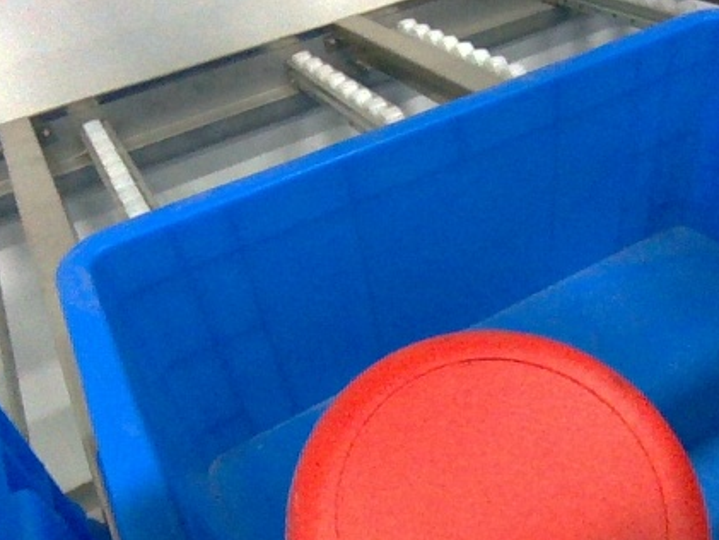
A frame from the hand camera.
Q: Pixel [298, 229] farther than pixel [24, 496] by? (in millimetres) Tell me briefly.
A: 124 mm more distance.
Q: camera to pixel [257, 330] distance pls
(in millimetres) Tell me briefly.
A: Around 375 mm.
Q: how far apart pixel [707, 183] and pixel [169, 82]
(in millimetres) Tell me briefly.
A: They're about 699 mm apart.
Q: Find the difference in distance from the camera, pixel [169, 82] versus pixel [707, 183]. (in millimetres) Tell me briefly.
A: 460 mm, approximately.
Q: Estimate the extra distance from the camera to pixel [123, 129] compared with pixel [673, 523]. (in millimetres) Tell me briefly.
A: By about 862 mm.
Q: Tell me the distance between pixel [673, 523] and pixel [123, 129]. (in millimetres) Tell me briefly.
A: Roughly 944 mm in a straight line.
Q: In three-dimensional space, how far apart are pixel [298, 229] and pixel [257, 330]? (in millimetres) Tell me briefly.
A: I'd say 61 mm.
